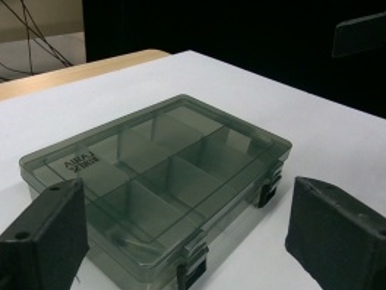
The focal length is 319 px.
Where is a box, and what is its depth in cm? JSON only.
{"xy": [147, 157], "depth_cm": 28.9}
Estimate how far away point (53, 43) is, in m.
2.29
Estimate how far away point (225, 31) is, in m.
1.00
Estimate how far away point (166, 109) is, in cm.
33.4
